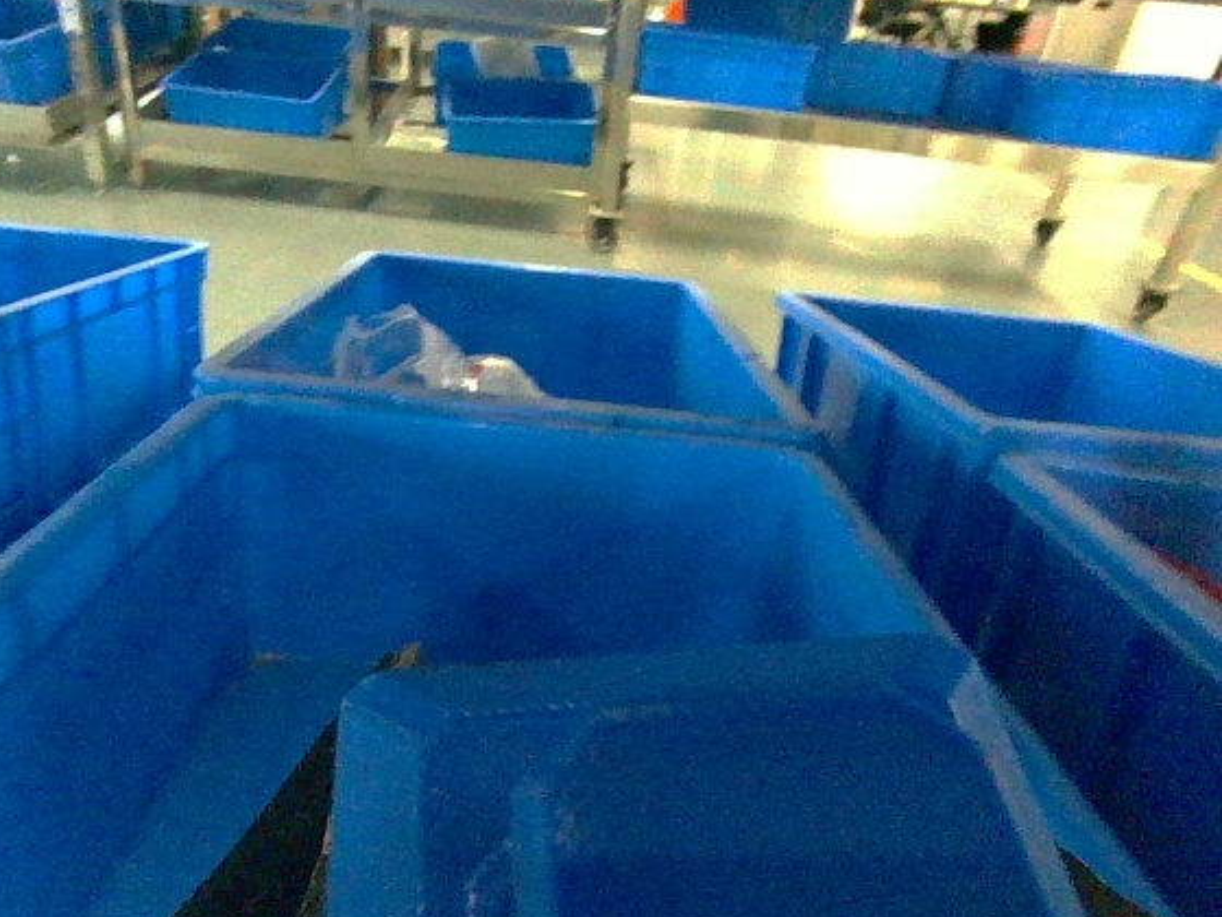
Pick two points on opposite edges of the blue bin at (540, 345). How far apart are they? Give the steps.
Real size ≈ 34.1 cm
Opposite edges: (272, 320), (763, 366)
Size in pixels = √((763 − 272)² + (366 − 320)²) = 493 px
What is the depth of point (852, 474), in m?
0.691
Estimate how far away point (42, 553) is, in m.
0.296
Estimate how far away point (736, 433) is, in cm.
47.3
